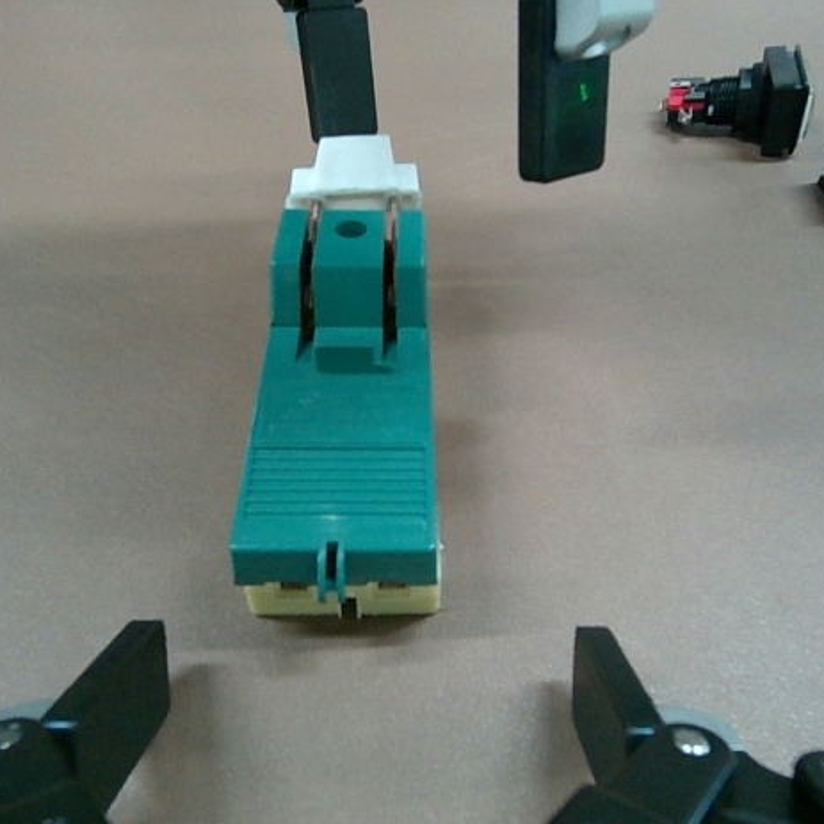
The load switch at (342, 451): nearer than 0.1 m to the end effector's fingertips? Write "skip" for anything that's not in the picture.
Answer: yes
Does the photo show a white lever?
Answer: yes
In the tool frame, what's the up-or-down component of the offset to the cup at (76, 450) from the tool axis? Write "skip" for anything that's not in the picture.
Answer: skip
